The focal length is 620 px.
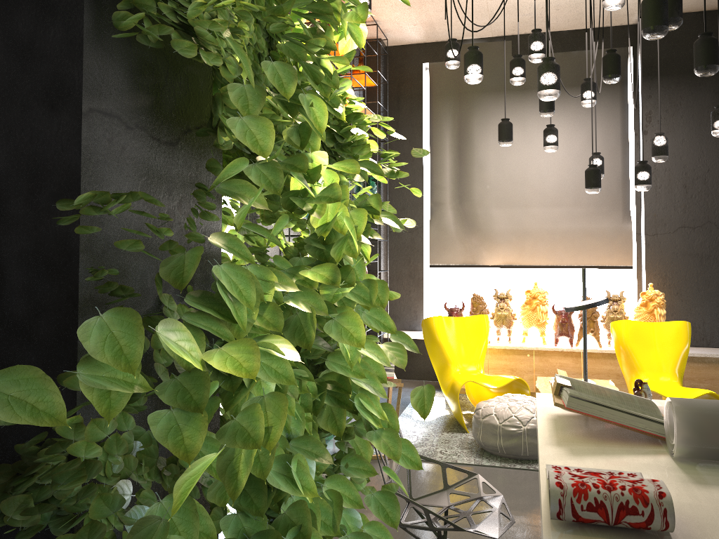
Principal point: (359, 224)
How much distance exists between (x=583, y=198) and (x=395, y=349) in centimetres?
607

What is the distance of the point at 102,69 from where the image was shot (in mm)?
1062

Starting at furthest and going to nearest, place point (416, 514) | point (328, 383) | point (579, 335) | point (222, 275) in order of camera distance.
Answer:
point (579, 335) → point (416, 514) → point (328, 383) → point (222, 275)

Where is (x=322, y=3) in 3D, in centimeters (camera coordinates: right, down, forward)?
(-7, -45, 126)

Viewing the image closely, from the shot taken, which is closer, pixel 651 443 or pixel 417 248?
pixel 651 443

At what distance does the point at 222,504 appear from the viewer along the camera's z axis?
838 mm

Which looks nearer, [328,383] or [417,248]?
[328,383]

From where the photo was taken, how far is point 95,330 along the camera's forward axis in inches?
25.6

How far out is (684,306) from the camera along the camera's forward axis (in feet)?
20.6

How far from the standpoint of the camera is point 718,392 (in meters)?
5.81

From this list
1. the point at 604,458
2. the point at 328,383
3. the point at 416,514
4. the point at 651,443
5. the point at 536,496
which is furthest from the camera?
the point at 536,496

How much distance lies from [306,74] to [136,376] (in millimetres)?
764

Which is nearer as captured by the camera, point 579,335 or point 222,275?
point 222,275

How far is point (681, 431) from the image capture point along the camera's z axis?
6.43 ft

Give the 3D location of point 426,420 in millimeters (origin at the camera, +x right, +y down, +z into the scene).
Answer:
(586, 1717, 5432)

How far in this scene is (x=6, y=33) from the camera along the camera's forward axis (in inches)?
41.7

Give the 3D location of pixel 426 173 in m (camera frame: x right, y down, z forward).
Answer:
(0.81, -0.61, 7.47)

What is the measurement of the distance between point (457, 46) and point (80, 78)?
428 centimetres

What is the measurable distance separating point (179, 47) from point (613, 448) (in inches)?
76.8

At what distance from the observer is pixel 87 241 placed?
1021 millimetres

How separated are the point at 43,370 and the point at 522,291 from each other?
22.9 ft

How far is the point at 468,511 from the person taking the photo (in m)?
2.50

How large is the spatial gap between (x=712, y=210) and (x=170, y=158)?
20.8 ft
